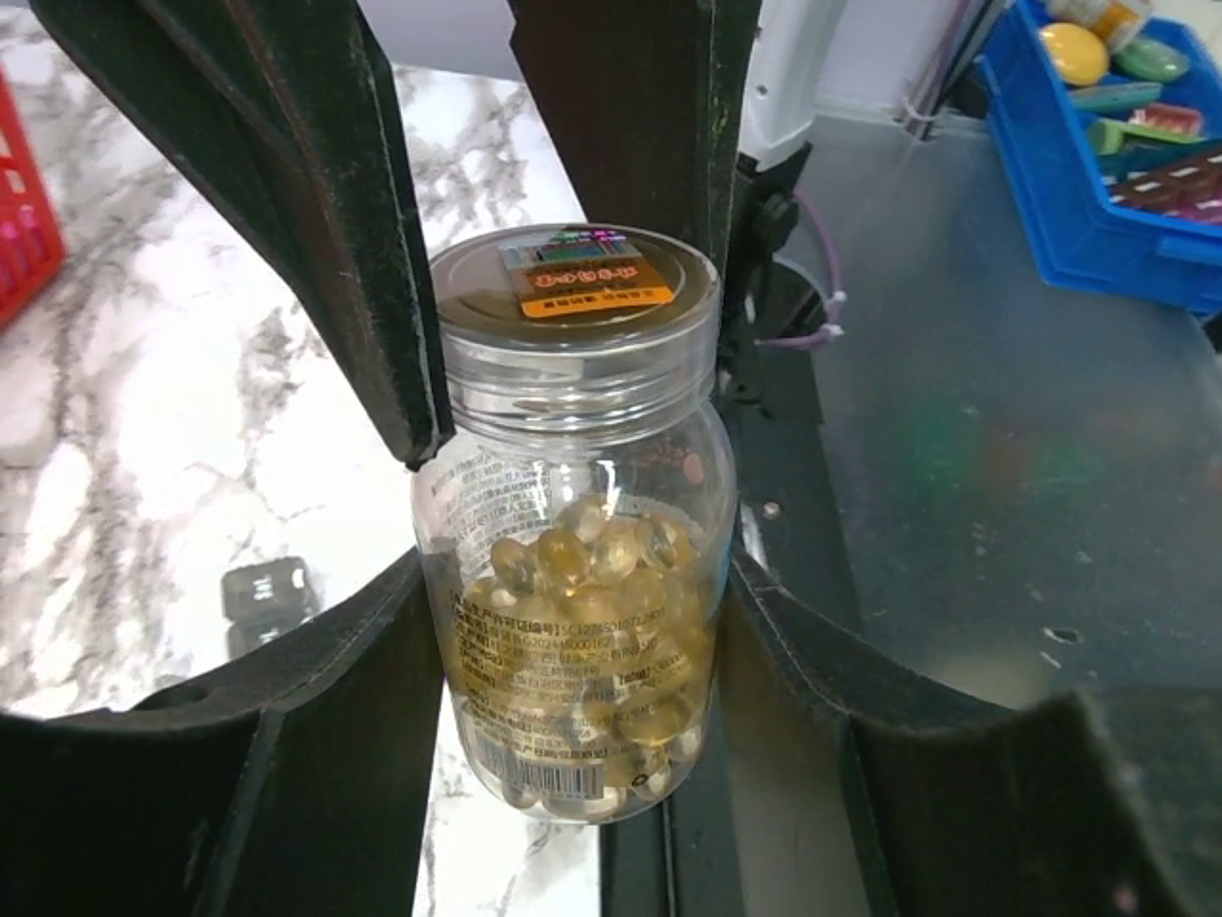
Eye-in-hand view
<question>To pick up the bottle at pixel column 575, row 511, how wide is it across (centimetres)?</question>
<answer>My estimate is 4.7 cm.</answer>
<question>Tell me how long the bottle at pixel column 575, row 511 is, end to end. Report lengths in centimetres.</question>
<answer>around 9.7 cm</answer>
<question>Width across the lid, please. Report lengths in centimetres.</question>
<answer>Just about 3.4 cm.</answer>
<question>Report the point-to-point distance between the bottle at pixel column 575, row 511 and the lid at pixel column 579, row 325. Report lengths in centimetres.</question>
<answer>My estimate is 2.4 cm.</answer>
<question>What's the z-distance of the bottle at pixel column 575, row 511 from the camera (centimetres)?</question>
<answer>Roughly 9.6 cm.</answer>
